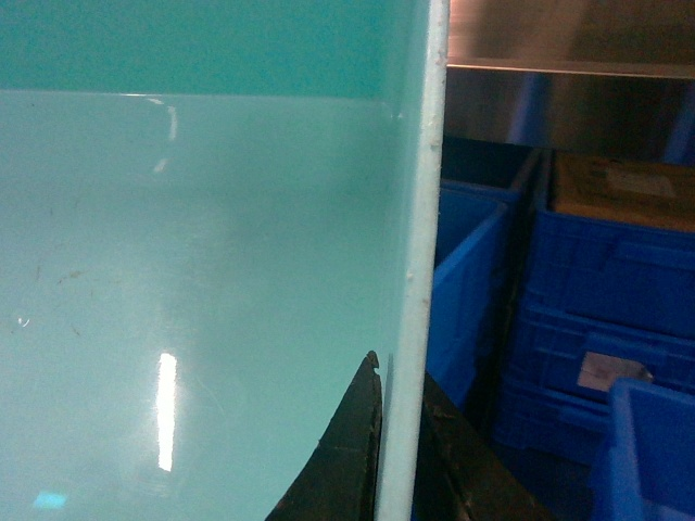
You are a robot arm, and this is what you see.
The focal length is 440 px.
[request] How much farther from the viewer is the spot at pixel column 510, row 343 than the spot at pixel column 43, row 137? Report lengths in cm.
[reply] My estimate is 56.2 cm.
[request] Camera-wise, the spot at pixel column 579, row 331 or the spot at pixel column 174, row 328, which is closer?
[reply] Looks like the spot at pixel column 174, row 328.
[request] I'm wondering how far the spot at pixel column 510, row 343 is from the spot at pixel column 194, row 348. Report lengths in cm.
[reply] Around 68.1 cm.
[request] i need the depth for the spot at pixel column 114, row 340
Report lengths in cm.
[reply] Its depth is about 16.6 cm.
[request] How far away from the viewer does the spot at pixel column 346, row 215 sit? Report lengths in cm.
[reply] It's roughly 17.2 cm from the lens.
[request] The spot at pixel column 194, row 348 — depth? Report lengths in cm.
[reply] Roughly 16.3 cm.
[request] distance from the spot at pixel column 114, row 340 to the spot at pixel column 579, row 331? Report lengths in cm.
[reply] Best guess: 66.4 cm.
